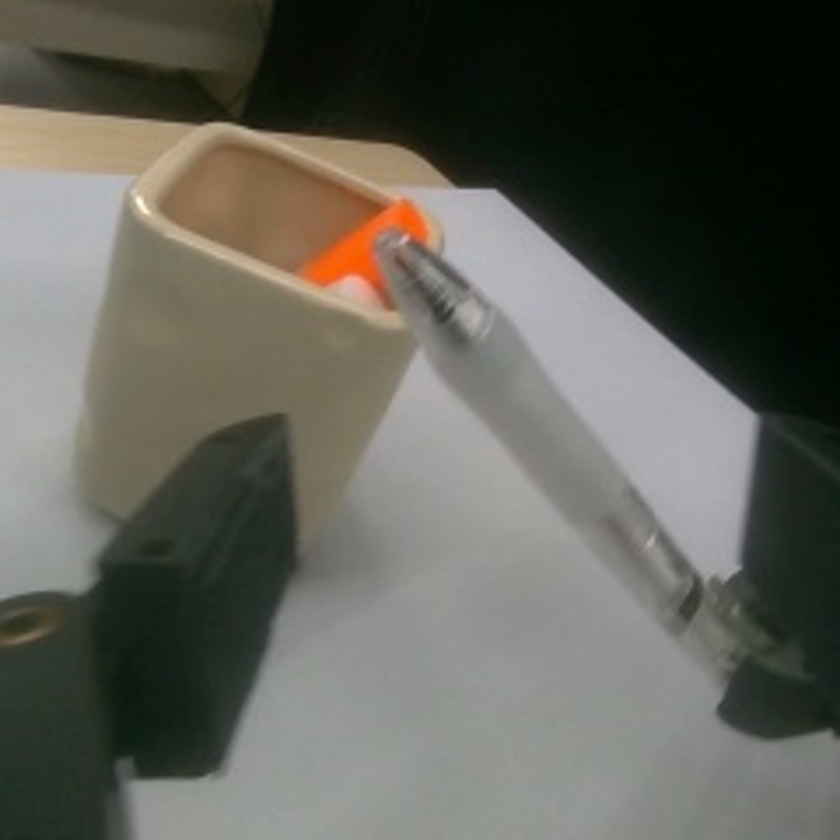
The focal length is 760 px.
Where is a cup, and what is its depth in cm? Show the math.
Position in the image: (229, 341)
Edges: (104, 305), (405, 370)
Size in the image = sqrt((405 - 104)^2 + (370 - 305)^2) = 308 px
Actual size: about 7.8 cm
Distance from the camera = focal length * actual size / size in the image = 760 * 7.8 / 308 = 19.2 cm
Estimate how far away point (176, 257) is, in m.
0.177
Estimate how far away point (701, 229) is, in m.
1.092
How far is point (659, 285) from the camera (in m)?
1.150
